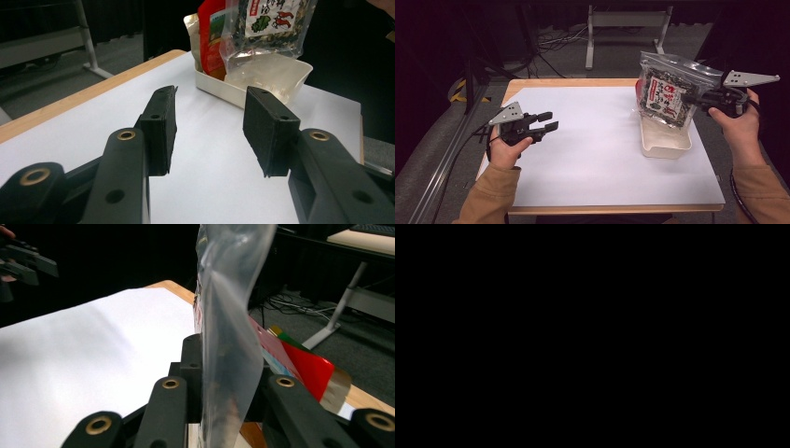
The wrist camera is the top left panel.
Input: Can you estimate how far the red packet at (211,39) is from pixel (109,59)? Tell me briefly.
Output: Roughly 192.4 centimeters.
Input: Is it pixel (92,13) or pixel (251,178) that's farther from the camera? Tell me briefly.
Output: pixel (92,13)
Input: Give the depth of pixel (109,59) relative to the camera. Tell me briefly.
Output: 204.5 centimeters or so.
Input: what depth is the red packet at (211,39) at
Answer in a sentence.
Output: The red packet at (211,39) sits about 40.1 centimeters away.
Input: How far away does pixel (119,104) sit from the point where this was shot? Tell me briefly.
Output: About 42.3 centimeters from the camera.
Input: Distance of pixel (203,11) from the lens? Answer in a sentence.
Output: Pixel (203,11) sits about 35.1 centimeters away.
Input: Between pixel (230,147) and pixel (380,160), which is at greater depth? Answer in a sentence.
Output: The farther one is pixel (380,160).
